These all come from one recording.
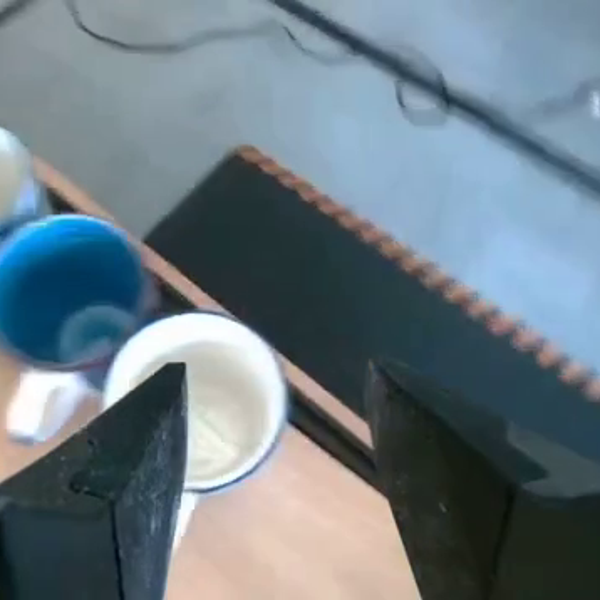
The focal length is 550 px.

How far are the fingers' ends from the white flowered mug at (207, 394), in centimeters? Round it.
14 centimeters
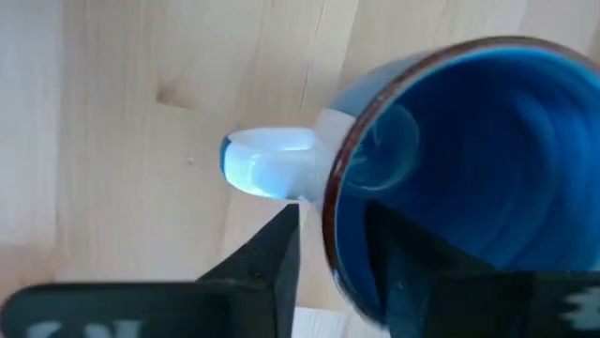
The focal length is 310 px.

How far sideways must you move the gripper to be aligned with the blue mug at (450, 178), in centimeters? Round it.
right 6 centimeters
